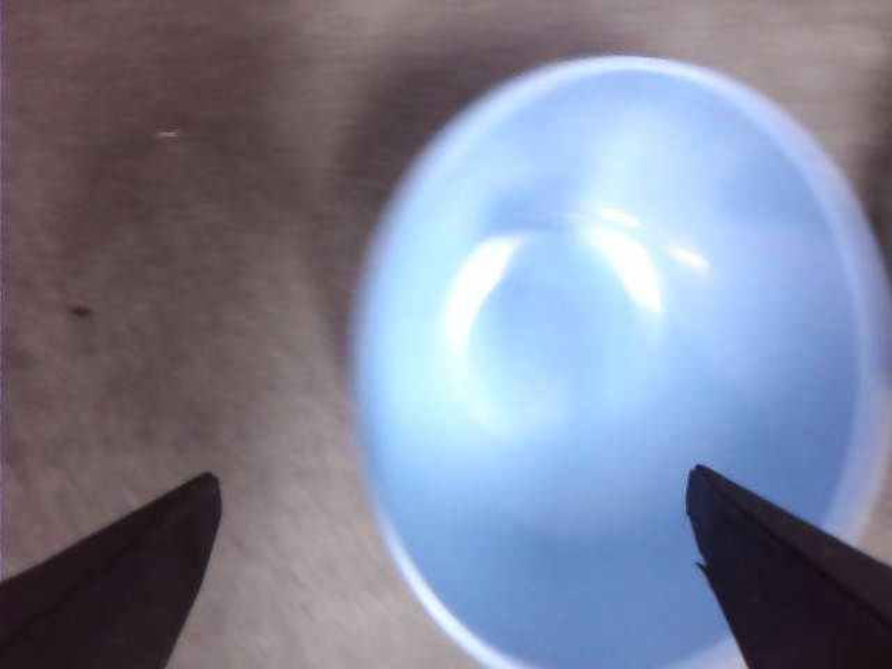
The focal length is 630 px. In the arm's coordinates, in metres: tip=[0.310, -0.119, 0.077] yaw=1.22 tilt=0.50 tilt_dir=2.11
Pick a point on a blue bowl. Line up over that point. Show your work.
Blue bowl: at (613, 363)
Where the gripper would land: (406, 453)
Offset right in the image: about 0.068 m
Offset up in the image: about 0.023 m
Image right, in the arm's axes = (cos(yaw), sin(yaw)) = (cos(1.22), sin(1.22)) = (0.344, 0.939)
Image up, in the arm's axes = (-sin(yaw), cos(yaw)) = (-0.939, 0.344)
Move = offset right * image right + offset up * image up = 0.068 * (0.344, 0.939) + 0.023 * (-0.939, 0.344) = (0.002, 0.072) m
New position = tip + move = (0.310, -0.119) + (0.002, 0.072) = (0.312, -0.047) m
Distance to move = sqrt(0.002^2 + 0.072^2) = 0.072 m
Lined up before moving (within 0.02 m)? 0.072 >= 0.02, so no
